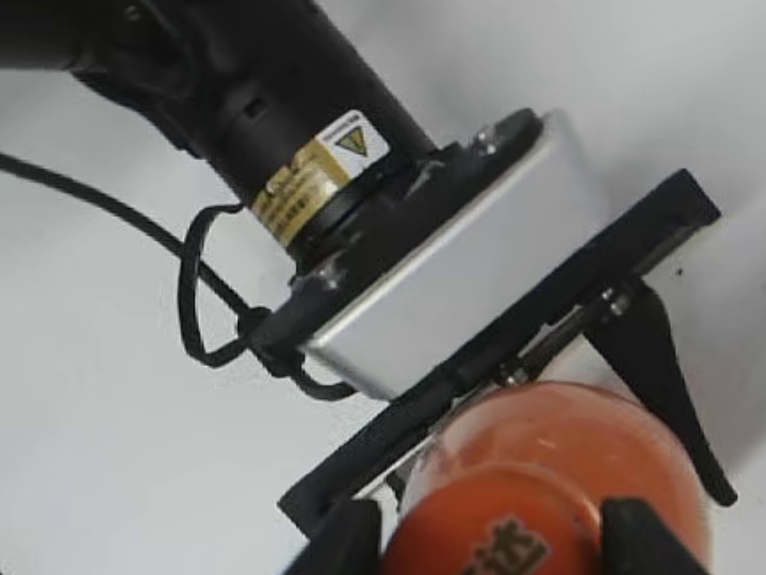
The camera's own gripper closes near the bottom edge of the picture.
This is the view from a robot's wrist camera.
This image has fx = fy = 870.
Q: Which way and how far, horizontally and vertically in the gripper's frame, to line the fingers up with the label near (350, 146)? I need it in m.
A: Move 0.044 m left and 0.026 m up.
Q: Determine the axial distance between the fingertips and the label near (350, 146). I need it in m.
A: It's 0.199 m.
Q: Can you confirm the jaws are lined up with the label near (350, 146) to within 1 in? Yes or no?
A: no
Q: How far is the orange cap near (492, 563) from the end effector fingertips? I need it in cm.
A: About 1.3 cm.
